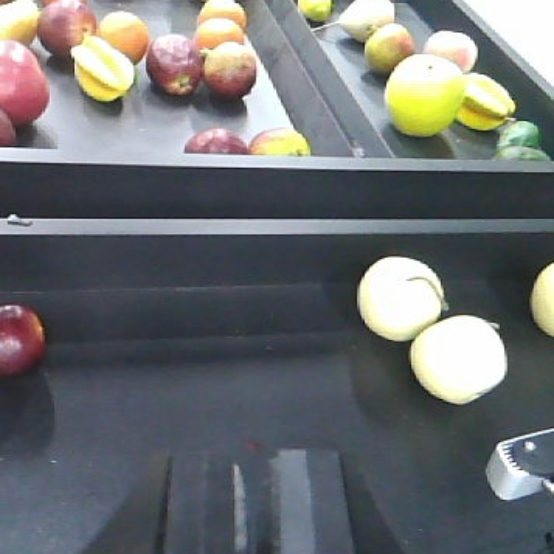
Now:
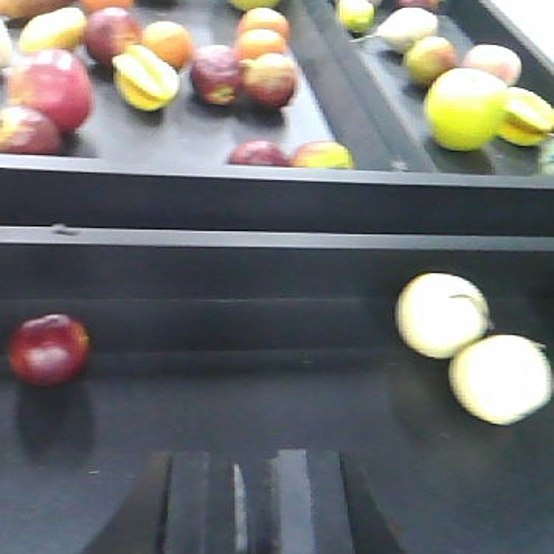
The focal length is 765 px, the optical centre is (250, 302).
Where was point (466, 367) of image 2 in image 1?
[425, 348]
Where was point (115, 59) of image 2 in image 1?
[73, 50]
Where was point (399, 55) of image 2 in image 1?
[360, 43]
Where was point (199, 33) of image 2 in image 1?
[158, 23]
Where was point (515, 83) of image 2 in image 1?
[473, 68]
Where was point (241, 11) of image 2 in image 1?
[201, 1]
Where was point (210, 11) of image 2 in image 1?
[169, 2]
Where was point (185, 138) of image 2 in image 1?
[143, 128]
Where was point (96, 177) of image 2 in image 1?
[52, 168]
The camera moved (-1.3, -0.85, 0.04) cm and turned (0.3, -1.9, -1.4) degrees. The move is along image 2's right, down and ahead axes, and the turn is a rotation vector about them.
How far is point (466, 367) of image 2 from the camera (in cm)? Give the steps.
In image 1: (425, 348)
Lens distortion: small
Without the rotation = (425, 348) rotated by (-0.3, 1.9, 1.4) degrees = (451, 357)
Disparity in x = 451 - 466 = -15 px
Pixels from centre = 451 - 250 = 201 px
Depth = (focal length · move right - pixels from centre · move ahead) / disparity = (765 · (-1.3) - 201 · 0.04) / (-15) = (-994.5 - 8.04) / (-15) = -1002.54 / (-15) = 66.8 cm
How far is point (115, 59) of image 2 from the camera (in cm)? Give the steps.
In image 1: (73, 50)
Lens distortion: small
Without the rotation = (73, 50) rotated by (-0.3, 1.9, 1.4) degrees = (106, 52)
Disparity in x = 106 - 115 = -9 px, too small to triangulate
Depth ≈ 100.2 cm
